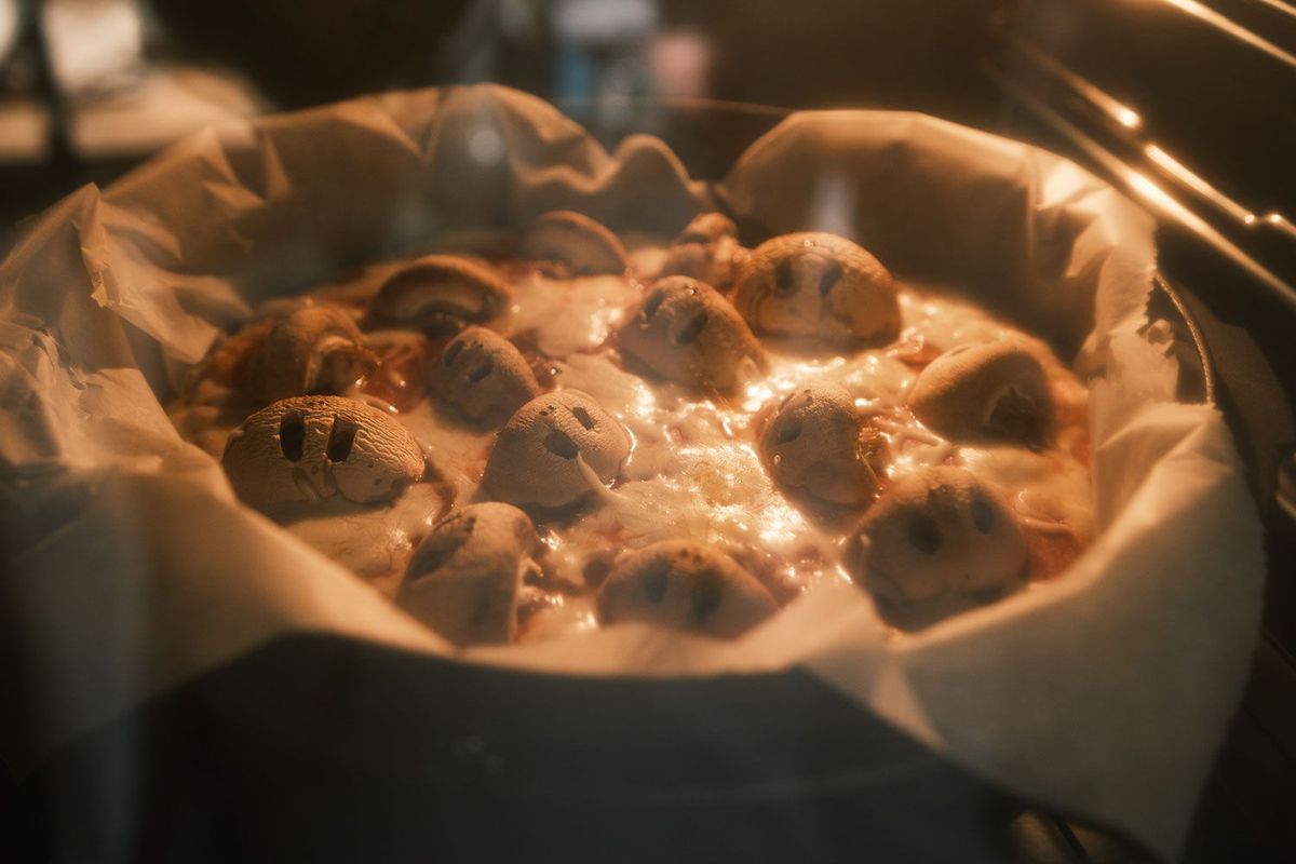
How much does the pizza measure along its longest side?
A: 0.230 m
B: 0.156 m
C: 0.105 m
-> A
What's your best estimate of how long the mushroom slice at pixel 322,454 is?
A: 0.047 m
B: 0.073 m
-> A
Distance of the mushroom slice at pixel 322,454 from the lens?
A: 0.168 m
B: 0.340 m
-> B
